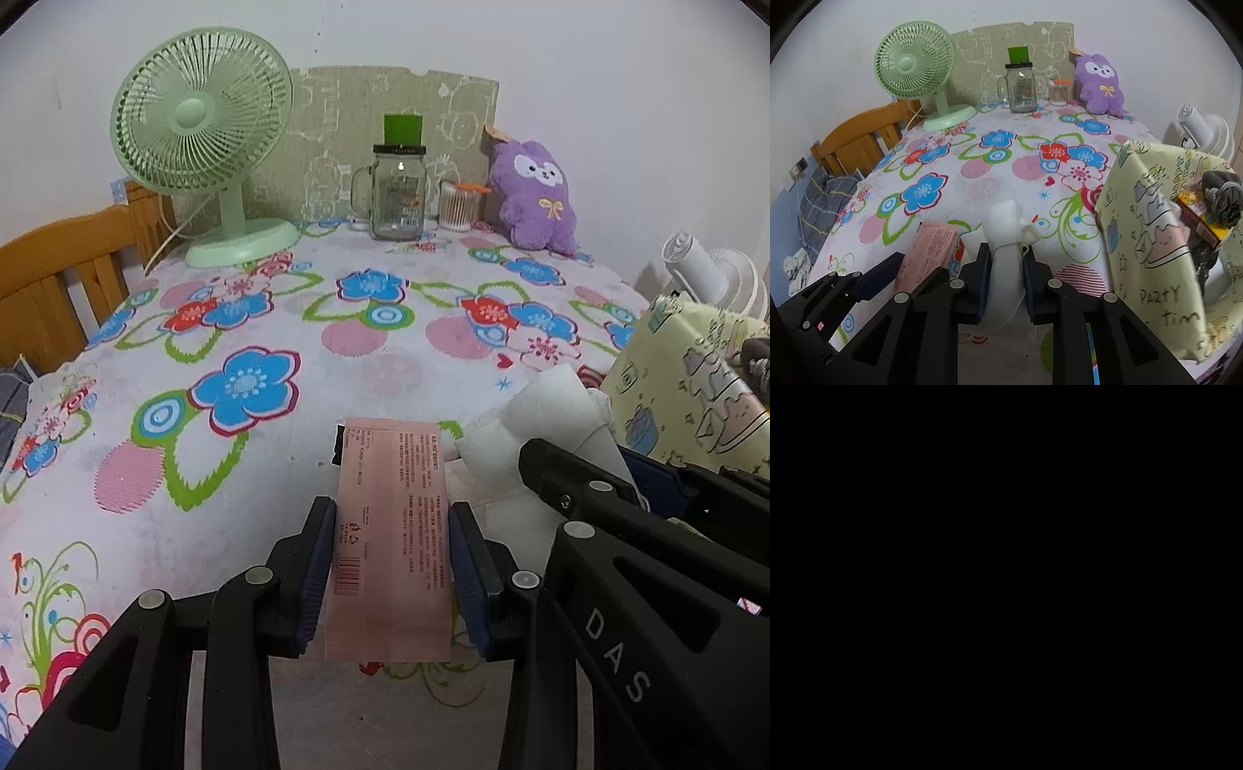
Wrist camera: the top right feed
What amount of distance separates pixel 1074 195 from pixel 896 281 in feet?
0.709

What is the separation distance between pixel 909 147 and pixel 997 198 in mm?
328

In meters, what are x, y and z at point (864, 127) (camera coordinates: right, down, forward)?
(-0.628, -0.340, 0.580)

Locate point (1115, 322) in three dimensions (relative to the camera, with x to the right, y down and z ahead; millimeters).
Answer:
(43, 46, 49)

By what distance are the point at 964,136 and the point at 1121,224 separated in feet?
1.194

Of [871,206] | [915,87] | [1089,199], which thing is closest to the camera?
[1089,199]

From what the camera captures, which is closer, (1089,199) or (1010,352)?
(1010,352)

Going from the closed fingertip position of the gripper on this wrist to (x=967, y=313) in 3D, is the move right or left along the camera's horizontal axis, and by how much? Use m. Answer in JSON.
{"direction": "left", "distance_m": 0.017}

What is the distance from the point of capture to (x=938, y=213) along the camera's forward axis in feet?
0.763

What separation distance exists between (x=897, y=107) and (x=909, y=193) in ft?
1.600

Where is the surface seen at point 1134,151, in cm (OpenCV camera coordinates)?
(9.6, -3.8, 10.6)

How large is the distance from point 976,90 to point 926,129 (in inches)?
8.62

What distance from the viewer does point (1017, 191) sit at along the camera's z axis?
0.238m

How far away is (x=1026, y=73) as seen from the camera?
367 mm

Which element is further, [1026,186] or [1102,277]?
[1026,186]

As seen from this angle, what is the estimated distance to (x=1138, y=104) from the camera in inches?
18.42

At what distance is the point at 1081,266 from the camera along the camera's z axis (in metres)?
0.156

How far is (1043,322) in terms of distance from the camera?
66 mm

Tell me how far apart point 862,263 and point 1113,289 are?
0.999 ft

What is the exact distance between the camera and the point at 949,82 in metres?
0.505

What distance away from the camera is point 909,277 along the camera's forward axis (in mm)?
120

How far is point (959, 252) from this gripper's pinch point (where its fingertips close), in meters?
0.076

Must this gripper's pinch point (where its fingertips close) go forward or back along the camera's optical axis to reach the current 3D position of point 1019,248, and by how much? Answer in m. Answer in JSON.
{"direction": "back", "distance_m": 0.028}

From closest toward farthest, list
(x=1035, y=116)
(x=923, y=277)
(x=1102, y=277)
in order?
(x=923, y=277) < (x=1102, y=277) < (x=1035, y=116)

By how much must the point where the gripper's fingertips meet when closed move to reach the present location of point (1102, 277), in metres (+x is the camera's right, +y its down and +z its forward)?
(0.091, 0.033, 0.015)

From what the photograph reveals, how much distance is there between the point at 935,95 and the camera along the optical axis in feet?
1.411

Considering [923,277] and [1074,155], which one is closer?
[923,277]
